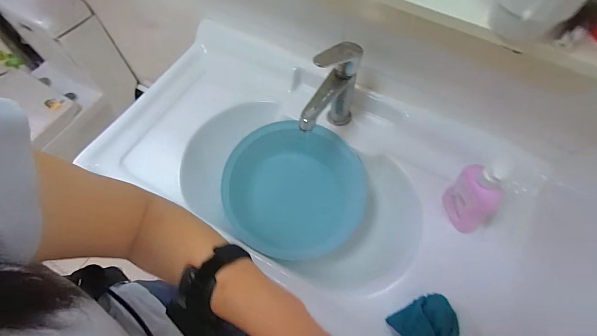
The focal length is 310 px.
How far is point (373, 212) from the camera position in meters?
0.656

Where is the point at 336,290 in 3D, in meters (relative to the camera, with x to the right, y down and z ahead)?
(0.068, 0.220, 0.554)

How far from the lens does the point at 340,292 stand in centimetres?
54.5

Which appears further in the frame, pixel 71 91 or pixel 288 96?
pixel 71 91

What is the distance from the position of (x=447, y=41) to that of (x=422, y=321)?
1.480ft

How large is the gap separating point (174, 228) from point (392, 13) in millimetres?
462

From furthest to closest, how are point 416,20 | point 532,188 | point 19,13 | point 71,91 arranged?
point 71,91
point 19,13
point 532,188
point 416,20

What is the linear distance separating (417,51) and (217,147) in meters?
0.449

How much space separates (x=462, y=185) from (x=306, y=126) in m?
0.272

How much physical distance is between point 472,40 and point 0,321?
2.050 ft

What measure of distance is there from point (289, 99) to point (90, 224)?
481 millimetres

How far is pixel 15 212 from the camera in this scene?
0.177 m

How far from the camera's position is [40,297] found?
0.550ft

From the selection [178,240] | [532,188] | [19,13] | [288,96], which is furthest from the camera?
[19,13]

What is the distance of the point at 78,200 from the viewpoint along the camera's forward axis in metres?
0.296

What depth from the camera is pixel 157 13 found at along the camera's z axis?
3.837ft

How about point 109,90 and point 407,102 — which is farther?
point 109,90

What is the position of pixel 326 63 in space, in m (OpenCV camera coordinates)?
(0.044, -0.161, 0.475)

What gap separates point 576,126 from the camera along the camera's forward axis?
50.3 centimetres

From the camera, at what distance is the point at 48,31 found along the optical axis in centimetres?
103.5

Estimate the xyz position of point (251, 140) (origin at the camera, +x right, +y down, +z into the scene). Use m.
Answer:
(-0.100, -0.059, 0.664)

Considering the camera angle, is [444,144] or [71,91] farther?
[71,91]

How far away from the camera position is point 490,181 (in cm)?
44.9
